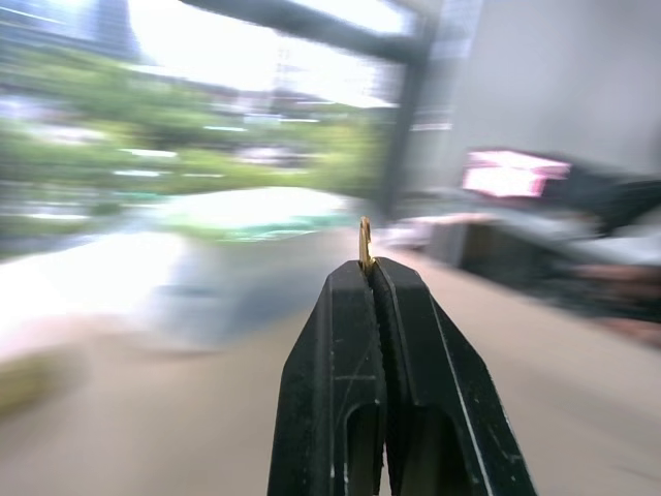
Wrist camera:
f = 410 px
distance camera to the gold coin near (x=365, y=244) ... 4.1 in
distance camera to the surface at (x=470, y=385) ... 2.4 in
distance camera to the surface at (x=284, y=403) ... 2.4 in
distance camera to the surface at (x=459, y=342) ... 2.6 in
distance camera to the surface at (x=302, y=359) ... 2.6 in
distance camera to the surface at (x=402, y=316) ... 2.7 in
